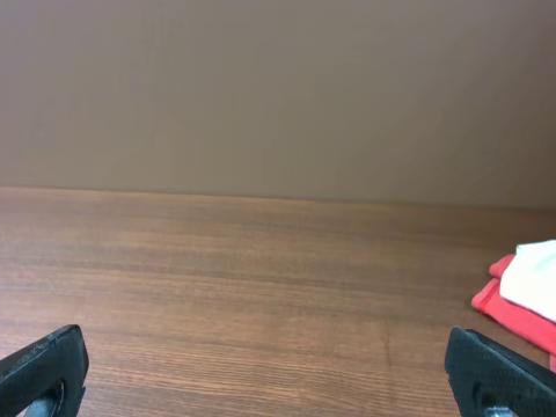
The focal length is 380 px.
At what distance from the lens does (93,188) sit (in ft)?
2.145

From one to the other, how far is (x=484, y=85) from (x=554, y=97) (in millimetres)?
99

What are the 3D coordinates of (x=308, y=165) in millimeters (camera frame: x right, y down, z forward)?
(49, -69, 601)

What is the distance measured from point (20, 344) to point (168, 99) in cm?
37.8

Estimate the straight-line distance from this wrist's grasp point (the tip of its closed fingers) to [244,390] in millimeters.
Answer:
233

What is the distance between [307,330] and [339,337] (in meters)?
0.031

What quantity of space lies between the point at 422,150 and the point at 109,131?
1.622ft

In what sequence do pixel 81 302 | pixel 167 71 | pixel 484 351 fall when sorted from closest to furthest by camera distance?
pixel 484 351 → pixel 81 302 → pixel 167 71

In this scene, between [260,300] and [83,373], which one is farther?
[260,300]

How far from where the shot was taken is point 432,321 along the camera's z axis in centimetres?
37.3

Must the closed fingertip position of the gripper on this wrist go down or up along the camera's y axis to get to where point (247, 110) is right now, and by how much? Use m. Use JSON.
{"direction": "up", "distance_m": 0.183}

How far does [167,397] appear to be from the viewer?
292mm

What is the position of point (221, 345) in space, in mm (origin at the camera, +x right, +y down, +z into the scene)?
(-51, 125, 341)

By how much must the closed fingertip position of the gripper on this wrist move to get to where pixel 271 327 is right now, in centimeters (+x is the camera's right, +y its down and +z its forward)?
(-0.5, 8.0, 26.8)

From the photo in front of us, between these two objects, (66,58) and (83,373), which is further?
(66,58)

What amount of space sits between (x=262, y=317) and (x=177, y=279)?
11.7 centimetres

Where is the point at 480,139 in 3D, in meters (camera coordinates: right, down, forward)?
(0.302, -0.103, 0.560)

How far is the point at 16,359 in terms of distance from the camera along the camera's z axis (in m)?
0.071

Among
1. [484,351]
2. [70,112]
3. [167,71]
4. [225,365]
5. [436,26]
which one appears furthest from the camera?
[70,112]

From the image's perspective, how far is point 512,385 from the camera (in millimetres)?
72

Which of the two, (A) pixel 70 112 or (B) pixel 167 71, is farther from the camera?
(A) pixel 70 112

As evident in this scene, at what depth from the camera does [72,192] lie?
64.4 cm

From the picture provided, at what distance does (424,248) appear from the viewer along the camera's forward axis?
49.6 cm

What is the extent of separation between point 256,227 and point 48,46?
407 mm

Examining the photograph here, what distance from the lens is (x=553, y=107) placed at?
530mm

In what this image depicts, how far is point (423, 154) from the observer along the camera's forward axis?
578mm

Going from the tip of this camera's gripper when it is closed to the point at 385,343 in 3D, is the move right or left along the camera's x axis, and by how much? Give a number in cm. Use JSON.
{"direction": "right", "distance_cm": 10.0}
